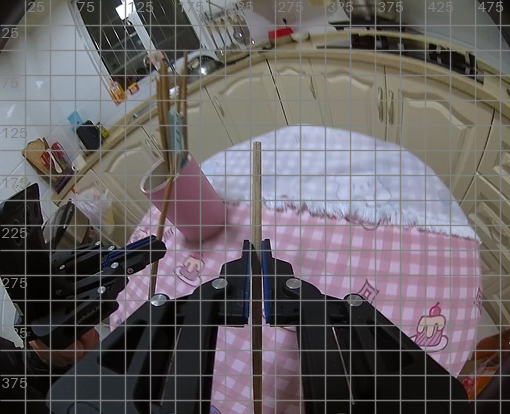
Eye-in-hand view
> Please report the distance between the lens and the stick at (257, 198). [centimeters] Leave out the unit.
14
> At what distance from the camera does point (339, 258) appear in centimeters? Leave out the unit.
19
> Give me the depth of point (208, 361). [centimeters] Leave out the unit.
4
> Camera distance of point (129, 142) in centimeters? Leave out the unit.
94
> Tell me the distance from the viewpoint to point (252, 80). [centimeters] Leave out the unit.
108
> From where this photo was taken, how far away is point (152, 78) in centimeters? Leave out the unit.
126
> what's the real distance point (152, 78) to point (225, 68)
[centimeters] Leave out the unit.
76
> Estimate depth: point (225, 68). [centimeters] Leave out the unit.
98
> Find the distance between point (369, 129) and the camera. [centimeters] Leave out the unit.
71
